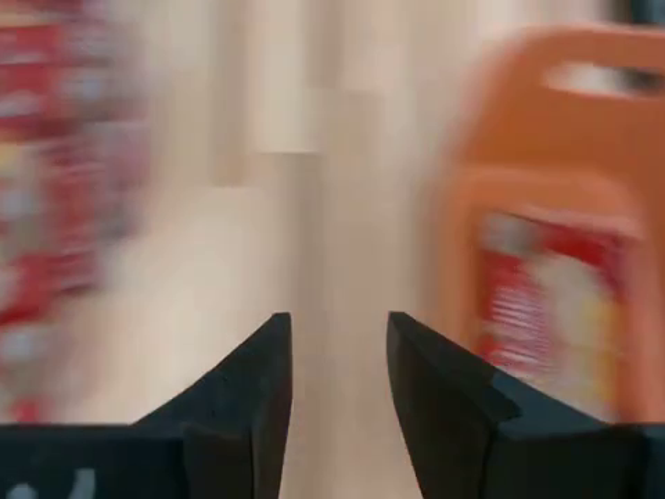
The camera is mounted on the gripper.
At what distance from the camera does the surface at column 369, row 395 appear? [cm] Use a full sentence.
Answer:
The depth of the surface at column 369, row 395 is 29.2 centimeters.
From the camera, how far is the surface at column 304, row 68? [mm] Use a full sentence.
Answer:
The surface at column 304, row 68 lies at roughly 348 millimeters from the camera.
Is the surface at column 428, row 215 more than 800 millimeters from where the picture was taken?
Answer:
no
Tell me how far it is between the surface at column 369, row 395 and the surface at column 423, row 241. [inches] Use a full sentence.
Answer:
A string stretched from the surface at column 369, row 395 to the surface at column 423, row 241 would measure 4.4 inches.
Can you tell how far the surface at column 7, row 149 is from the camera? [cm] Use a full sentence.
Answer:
In camera coordinates, the surface at column 7, row 149 has a depth of 29.1 centimeters.
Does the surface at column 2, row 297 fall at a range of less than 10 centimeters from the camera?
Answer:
no
